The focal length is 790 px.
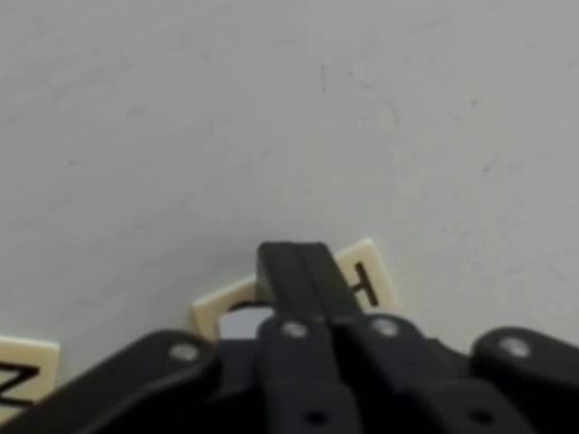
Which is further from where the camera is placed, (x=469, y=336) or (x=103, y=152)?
(x=469, y=336)

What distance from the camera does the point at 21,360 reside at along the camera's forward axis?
0.161m

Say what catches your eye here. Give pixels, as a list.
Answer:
- rounded letter (219, 307)

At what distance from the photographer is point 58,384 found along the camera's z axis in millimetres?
166

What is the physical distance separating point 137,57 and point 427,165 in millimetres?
74

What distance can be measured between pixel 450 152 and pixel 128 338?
0.293 feet

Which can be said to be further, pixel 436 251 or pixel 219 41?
pixel 436 251

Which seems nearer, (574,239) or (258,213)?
(258,213)

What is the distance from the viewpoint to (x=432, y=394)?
0.353 ft

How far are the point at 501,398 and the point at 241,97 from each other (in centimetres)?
9.5

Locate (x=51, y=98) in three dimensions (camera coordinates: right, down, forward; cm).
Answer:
(-5.1, -2.5, 16.3)

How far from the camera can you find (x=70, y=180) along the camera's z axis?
6.51 inches

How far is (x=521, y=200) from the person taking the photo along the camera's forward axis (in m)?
0.207

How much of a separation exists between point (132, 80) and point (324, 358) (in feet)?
0.263

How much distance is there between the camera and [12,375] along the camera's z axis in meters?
0.161

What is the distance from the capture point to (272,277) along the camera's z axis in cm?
15.3

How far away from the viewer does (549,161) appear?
0.688ft

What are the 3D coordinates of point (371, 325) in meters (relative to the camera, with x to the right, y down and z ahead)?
(0.013, 0.018, 0.134)
